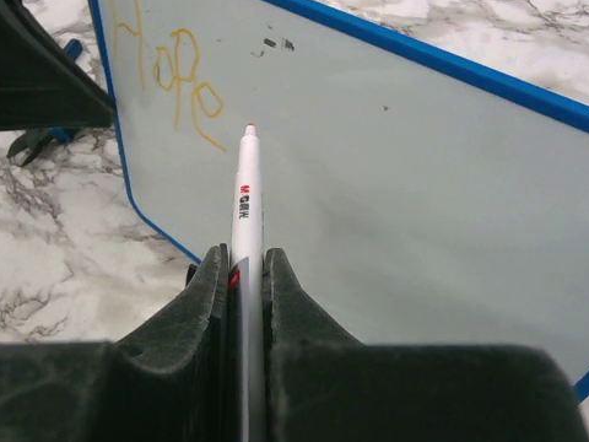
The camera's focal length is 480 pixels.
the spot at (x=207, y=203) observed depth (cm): 29.7
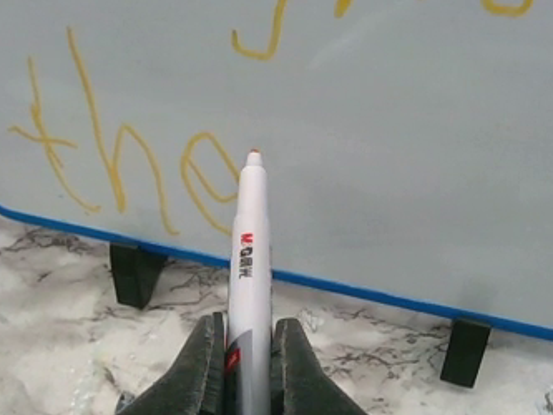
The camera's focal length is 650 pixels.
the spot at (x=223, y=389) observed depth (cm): 10.5
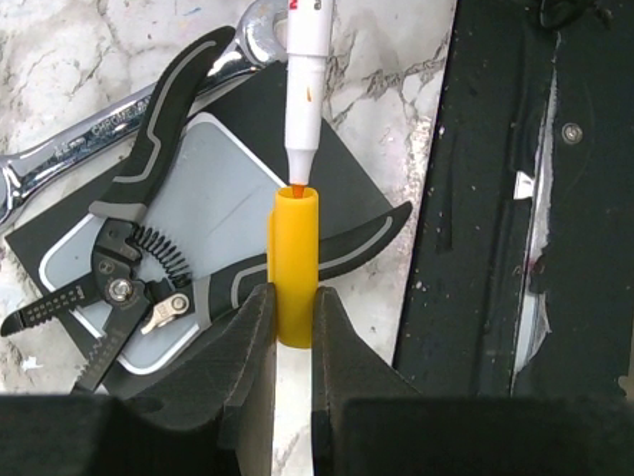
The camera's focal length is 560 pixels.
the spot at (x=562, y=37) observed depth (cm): 32.7
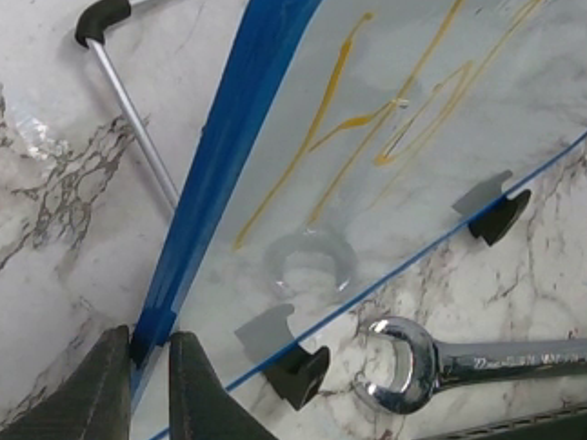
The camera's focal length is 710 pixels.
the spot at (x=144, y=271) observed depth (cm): 26.5
